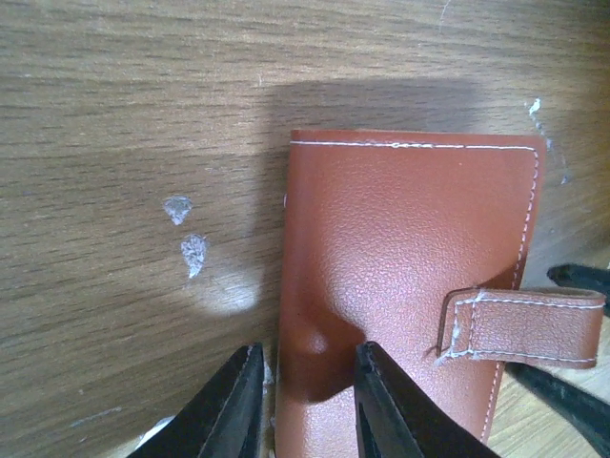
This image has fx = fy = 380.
The point at (223, 400) has a depth from the camera of 6.6 cm.
Measured from the camera, the point at (33, 56) is 6.1 cm away.
Between the point at (478, 145) and the point at (28, 301), the one that comes first in depth is the point at (28, 301).
The camera sees the point at (427, 266) at a depth of 9.4 cm.
The z-distance from the camera to the point at (125, 135) is 7.0 cm.
The z-distance from the camera to the point at (417, 126) is 10.5 cm.
